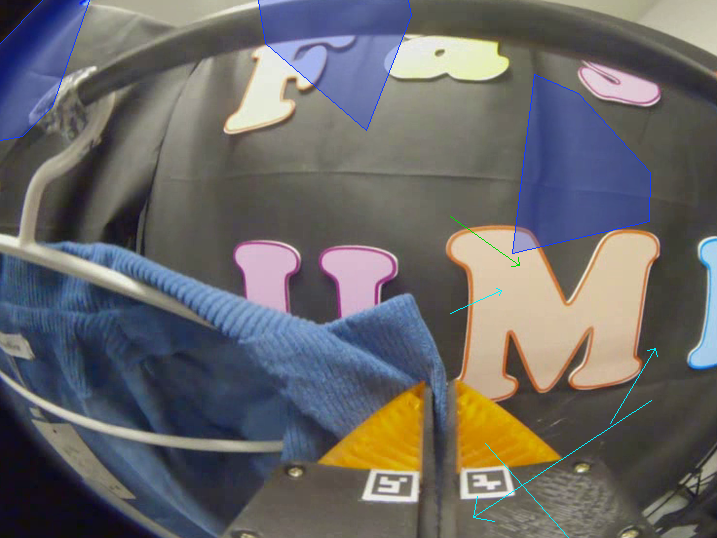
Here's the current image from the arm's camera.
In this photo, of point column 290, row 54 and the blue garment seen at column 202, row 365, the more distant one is point column 290, row 54.
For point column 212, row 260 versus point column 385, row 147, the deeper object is point column 212, row 260.
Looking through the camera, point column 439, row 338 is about 444 mm away.
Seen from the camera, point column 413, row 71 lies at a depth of 486 mm.
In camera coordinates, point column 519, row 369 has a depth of 405 mm.
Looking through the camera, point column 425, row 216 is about 456 mm away.
